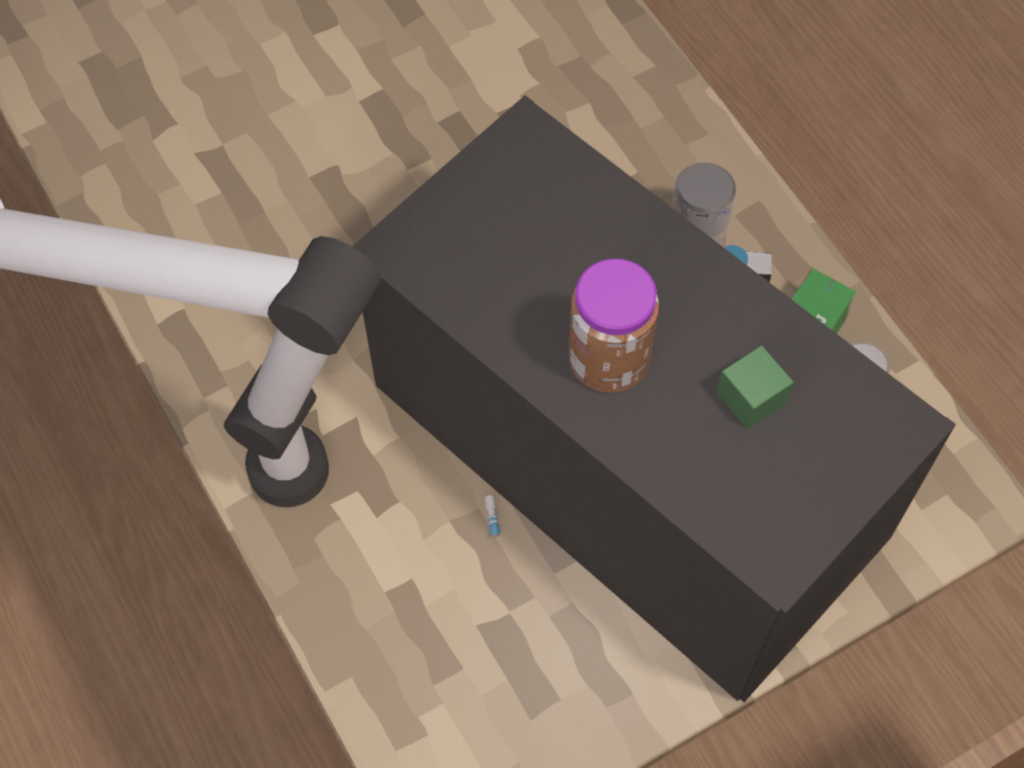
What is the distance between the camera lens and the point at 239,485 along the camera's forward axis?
173.2 cm

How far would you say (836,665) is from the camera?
2.456 meters

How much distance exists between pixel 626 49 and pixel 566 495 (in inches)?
26.32

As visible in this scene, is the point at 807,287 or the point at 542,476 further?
the point at 807,287

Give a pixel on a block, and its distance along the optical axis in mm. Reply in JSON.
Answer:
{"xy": [754, 387], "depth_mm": 1417}

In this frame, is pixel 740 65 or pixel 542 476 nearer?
pixel 542 476

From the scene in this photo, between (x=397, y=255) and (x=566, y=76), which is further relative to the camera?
(x=566, y=76)

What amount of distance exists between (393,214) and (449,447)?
0.993 feet

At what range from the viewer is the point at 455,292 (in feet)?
4.958

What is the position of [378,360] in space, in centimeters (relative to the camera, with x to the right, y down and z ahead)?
(-14.0, -2.5, 170.9)

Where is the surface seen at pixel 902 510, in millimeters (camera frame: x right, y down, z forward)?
(382, 124, 1594)

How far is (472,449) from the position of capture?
1.686m

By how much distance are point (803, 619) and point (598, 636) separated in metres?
0.226

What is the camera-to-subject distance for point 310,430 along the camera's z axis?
172.4 centimetres

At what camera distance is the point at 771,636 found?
143.7 cm

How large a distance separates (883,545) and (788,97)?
4.631ft

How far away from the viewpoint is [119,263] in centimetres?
132.9

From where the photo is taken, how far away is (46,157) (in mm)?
1918
